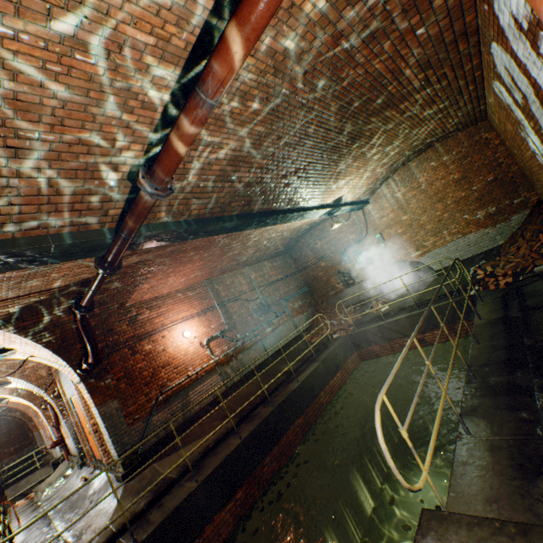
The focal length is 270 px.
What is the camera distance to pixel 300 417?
25.6 feet

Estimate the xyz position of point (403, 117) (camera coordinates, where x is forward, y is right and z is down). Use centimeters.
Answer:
(593, 288, -336)

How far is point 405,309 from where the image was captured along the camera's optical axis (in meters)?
10.1

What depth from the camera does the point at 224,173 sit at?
431 centimetres

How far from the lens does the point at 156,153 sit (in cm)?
324

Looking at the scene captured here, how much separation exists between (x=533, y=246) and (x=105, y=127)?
10.2 meters

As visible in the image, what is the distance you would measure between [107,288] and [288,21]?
20.6 ft

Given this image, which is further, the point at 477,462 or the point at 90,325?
the point at 90,325

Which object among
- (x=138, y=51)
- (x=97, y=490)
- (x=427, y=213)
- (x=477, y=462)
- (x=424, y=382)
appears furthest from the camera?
(x=427, y=213)

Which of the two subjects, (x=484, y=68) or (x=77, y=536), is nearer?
(x=484, y=68)

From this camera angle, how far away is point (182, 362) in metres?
8.53

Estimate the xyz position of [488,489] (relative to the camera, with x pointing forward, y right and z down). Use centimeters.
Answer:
(255, 204, 205)

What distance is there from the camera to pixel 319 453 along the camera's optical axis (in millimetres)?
7688

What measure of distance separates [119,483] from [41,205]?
22.6 feet

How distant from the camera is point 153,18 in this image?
2.03 m

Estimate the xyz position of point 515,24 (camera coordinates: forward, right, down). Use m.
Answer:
(2.51, 2.25, -2.28)

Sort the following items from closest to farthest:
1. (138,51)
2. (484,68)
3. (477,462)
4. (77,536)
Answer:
(138,51), (477,462), (484,68), (77,536)

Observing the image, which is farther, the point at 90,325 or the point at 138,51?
the point at 90,325

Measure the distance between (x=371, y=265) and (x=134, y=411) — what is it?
10.1m

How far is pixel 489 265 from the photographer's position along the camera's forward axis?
8844 mm

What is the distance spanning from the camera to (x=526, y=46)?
2.57 metres

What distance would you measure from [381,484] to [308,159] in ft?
32.9

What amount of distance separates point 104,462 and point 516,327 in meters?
10.9
